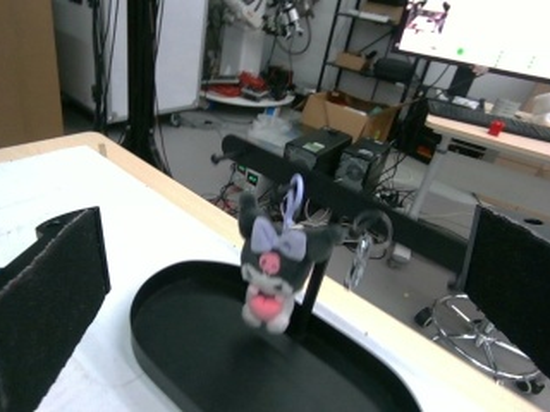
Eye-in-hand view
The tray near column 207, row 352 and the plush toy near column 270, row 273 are 0.4 feet apart.
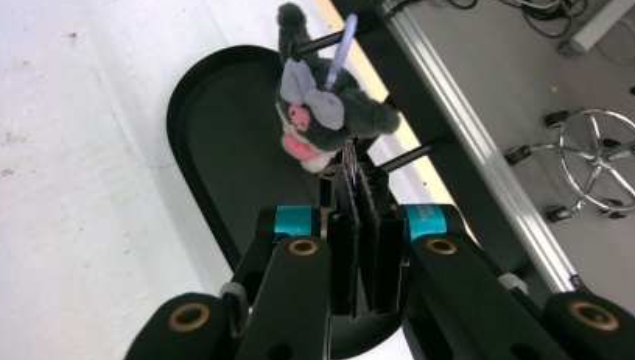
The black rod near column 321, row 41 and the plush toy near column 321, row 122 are 0.2 feet apart.
